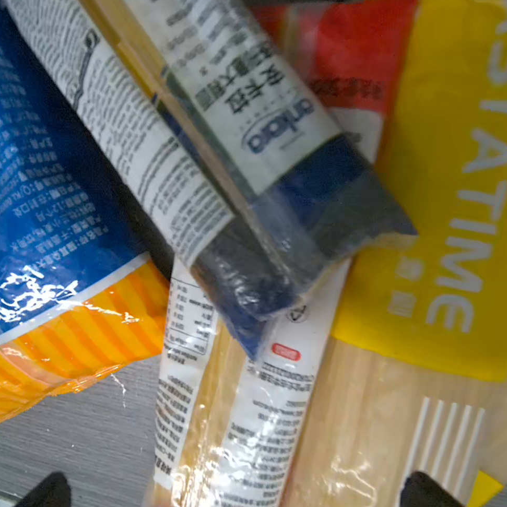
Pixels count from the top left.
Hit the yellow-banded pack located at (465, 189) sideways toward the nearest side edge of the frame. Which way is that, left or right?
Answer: Right.
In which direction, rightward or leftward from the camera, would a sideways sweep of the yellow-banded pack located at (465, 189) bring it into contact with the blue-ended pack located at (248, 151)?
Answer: Leftward.
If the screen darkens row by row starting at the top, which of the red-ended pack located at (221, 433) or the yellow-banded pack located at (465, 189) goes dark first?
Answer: The yellow-banded pack.
